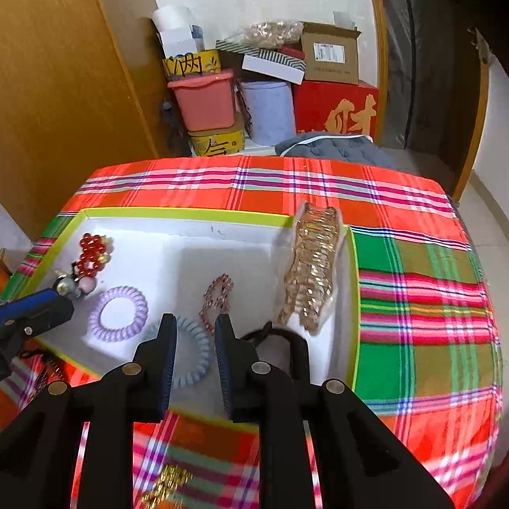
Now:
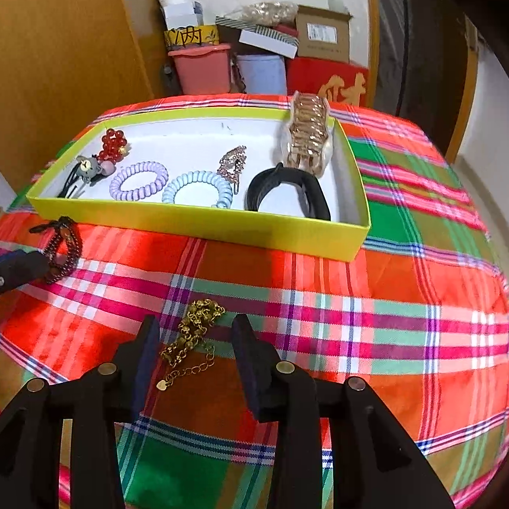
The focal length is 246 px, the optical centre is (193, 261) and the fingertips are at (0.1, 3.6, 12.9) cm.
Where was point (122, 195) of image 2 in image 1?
[100, 334]
